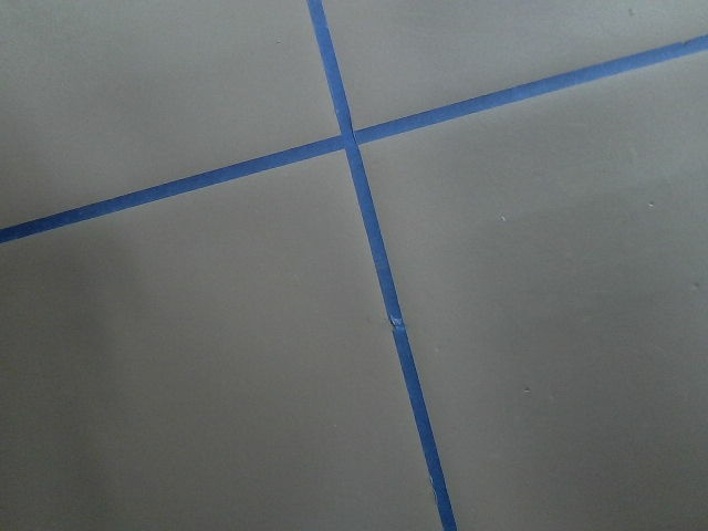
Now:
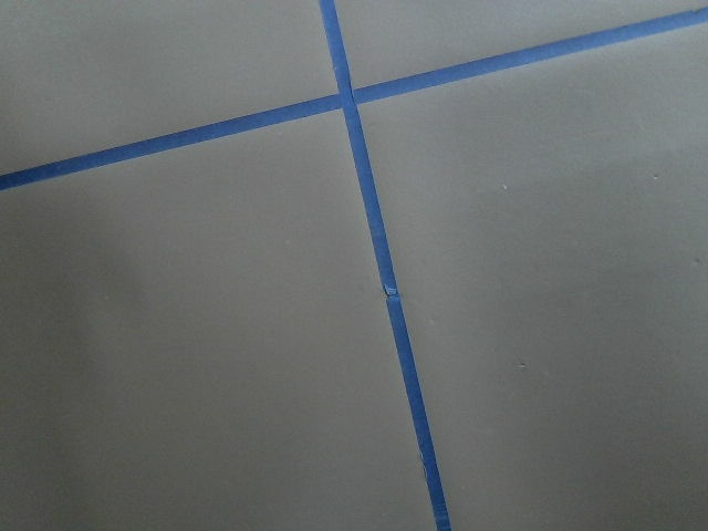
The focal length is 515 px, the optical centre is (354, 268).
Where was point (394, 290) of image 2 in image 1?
[399, 320]
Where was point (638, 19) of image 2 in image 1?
[629, 52]
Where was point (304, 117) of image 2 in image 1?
[309, 159]
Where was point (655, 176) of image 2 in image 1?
[651, 203]
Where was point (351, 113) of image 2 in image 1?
[353, 153]
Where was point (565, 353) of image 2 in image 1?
[569, 378]
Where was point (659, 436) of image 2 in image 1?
[665, 457]
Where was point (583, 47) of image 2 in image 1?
[575, 81]
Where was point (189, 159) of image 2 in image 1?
[202, 202]
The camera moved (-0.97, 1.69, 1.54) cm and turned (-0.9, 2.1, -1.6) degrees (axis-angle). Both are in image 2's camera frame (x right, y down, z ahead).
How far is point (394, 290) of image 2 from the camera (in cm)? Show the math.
Same point in image 1: (399, 320)
Lens distortion: small
With the camera's turn undone = (399, 320) rotated by (0.9, -2.1, 1.6) degrees = (379, 313)
Parallax in y = 313 - 290 = 23 px
Pixels from centre = 313 - 268 = 45 px
Depth = (focal length × move down - pixels from centre × move ahead) / parallax = (515 × 1.69 - 45 × 1.54) / 23 = (870.35 - 69.3) / 23 = 801.05 / 23 = 34.8 cm
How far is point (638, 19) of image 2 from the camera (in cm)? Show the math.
Same point in image 1: (629, 52)
Lens distortion: small
With the camera's turn undone = (629, 52) rotated by (0.9, -2.1, 1.6) degrees = (613, 54)
Parallax in y = 54 - 19 = 35 px
Pixels from centre = 54 - 268 = -214 px
Depth = (focal length × move down - pixels from centre × move ahead) / parallax = (515 × 1.69 - (-214) × 1.54) / 35 = (870.35 - (-329.56)) / 35 = 1199.91 / 35 = 34.3 cm
